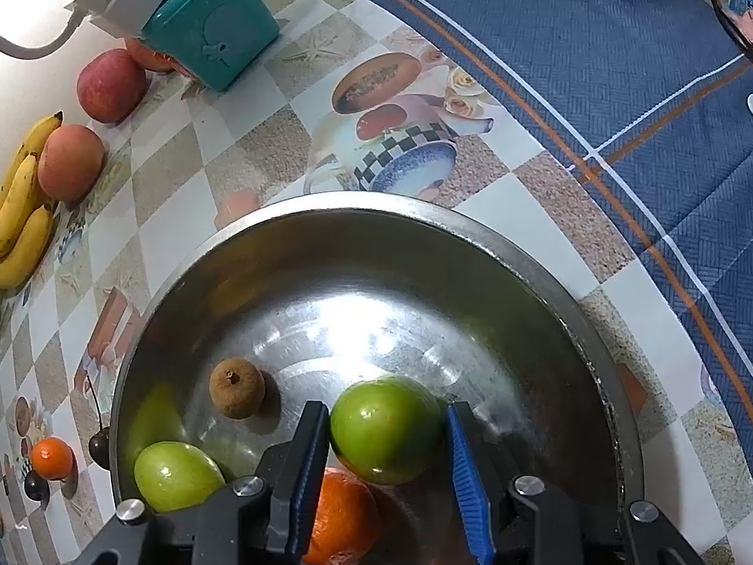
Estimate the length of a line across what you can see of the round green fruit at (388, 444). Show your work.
Actual size ≈ 3.5 cm
Opposite edges: (388, 373), (388, 485)
Size in the image = 485 - 373 = 112 px
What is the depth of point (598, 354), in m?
0.10
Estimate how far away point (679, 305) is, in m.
0.12
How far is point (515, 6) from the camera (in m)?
0.18
